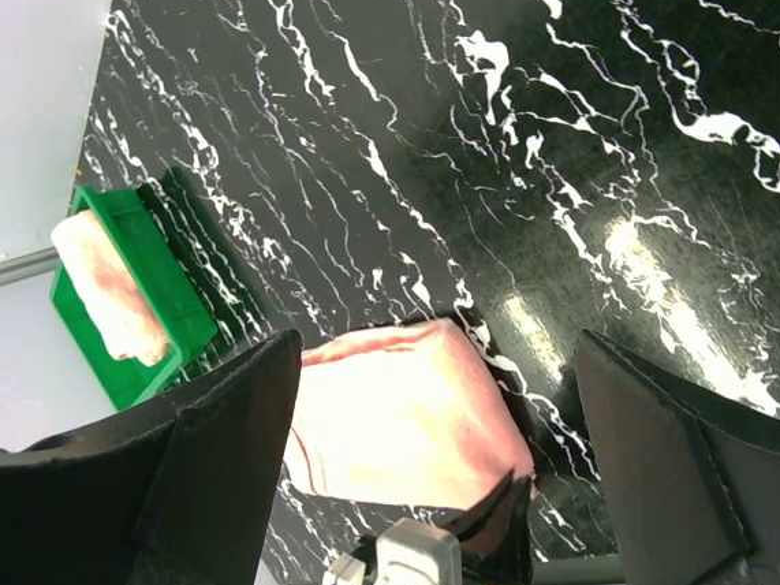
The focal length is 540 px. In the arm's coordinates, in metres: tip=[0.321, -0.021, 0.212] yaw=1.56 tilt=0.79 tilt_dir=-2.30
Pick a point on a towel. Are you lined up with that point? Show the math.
Towel: pixel (402, 423)
Going straight down, the gripper lands at: (657, 197)
Gap right in the picture: about -0.188 m
Gap up in the picture: about -0.231 m
Picture right, in the arm's axes = (cos(yaw), sin(yaw)) = (cos(1.56), sin(1.56)) = (0.011, 1.000)
Picture up, in the arm's axes = (-sin(yaw), cos(yaw)) = (-1.000, 0.011)
Move = gap right * picture right + gap up * picture up = -0.188 * (0.011, 1.000) + (-0.231) * (-1.000, 0.011) = (0.229, -0.191) m
Goal = tip + move = (0.321, -0.021) + (0.229, -0.191) = (0.550, -0.212) m
Distance to move = sqrt(0.229^2 + (-0.191)^2) = 0.298 m
Lined up (within 0.02 m)? 0.298 >= 0.02, so no
